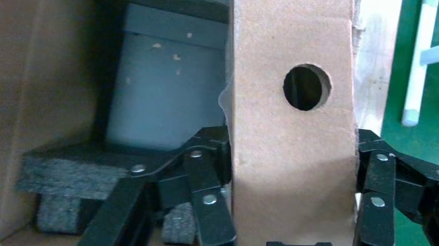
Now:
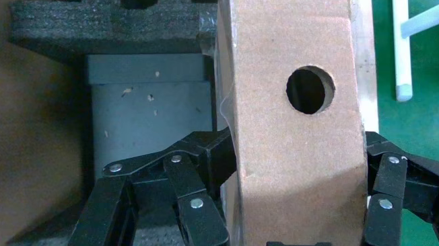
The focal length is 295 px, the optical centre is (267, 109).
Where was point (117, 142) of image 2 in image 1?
[136, 92]
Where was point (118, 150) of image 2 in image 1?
[136, 100]
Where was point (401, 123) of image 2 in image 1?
[401, 147]
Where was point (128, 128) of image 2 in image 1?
[151, 80]
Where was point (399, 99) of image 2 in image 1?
[404, 123]
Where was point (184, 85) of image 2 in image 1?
[211, 52]
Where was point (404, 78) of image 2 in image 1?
[413, 104]
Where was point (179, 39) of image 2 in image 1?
[220, 5]
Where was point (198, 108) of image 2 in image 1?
[219, 77]
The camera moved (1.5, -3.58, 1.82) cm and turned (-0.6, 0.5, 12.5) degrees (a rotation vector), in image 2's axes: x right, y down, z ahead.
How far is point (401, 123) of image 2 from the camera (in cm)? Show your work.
Same point in image 1: (401, 147)
Lens distortion: small
With the camera's turn undone = (401, 147) rotated by (0.6, -0.5, -12.5) degrees = (403, 114)
Disparity in y = 114 - 123 = -9 px, too small to triangulate
Depth ≈ 122.3 cm
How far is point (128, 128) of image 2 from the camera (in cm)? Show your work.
Same point in image 1: (151, 80)
Lens distortion: small
With the camera's turn undone = (151, 80) rotated by (0.6, -0.5, -12.5) degrees = (144, 103)
Disparity in y = 103 - 128 = -25 px
Pixels from centre = 103 - 109 = -6 px
Depth = (focal length * move down - pixels from centre * move ahead) / disparity = (295 * (-3.58) - (-6) * 1.82) / (-25) = (-1056.1 - (-10.92)) / (-25) = -1045.18 / (-25) = 41.8 cm
